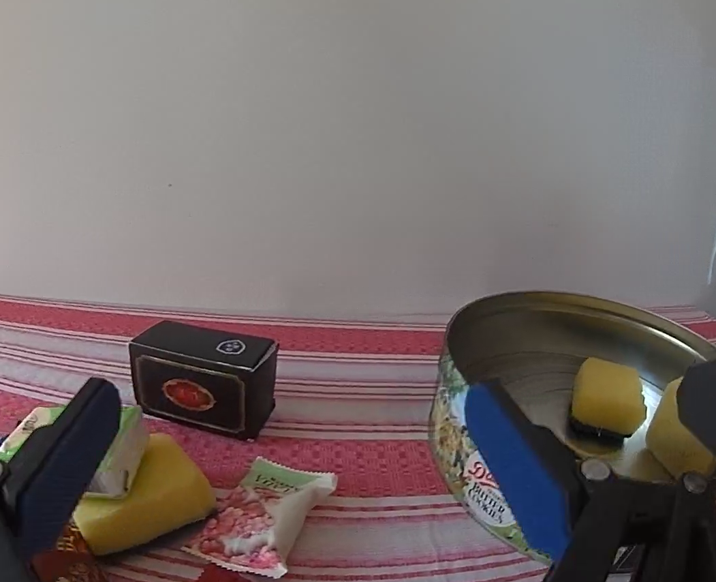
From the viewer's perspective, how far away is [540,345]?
372 mm

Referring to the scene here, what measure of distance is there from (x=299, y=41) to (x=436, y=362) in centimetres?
33.3

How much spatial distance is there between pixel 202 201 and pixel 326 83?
175 mm

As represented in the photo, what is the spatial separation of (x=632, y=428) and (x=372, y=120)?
0.359 meters

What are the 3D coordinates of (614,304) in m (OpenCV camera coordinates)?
(0.250, 0.017, 0.353)

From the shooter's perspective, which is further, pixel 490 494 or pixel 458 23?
pixel 458 23

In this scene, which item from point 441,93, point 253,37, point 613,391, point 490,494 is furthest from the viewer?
point 441,93

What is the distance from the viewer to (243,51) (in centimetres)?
35.2

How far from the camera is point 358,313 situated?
0.471m

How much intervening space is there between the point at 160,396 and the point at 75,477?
19.2cm

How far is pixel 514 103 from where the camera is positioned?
1.338 feet

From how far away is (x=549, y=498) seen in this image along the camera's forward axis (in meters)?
0.071

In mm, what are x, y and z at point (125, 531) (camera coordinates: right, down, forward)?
(-98, 111, 145)

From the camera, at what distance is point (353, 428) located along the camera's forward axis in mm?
284

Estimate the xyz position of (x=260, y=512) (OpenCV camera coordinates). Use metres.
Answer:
(-0.043, 0.109, 0.181)

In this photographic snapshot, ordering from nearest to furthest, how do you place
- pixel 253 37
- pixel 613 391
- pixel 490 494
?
1. pixel 490 494
2. pixel 613 391
3. pixel 253 37

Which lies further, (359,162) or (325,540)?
(359,162)

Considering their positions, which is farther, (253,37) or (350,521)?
(253,37)

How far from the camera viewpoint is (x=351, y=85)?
380 mm

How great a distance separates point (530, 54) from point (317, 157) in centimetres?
27.2

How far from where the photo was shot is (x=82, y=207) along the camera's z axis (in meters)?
0.385

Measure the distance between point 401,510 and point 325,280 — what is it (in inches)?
11.06

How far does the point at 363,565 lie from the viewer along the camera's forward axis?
0.177m
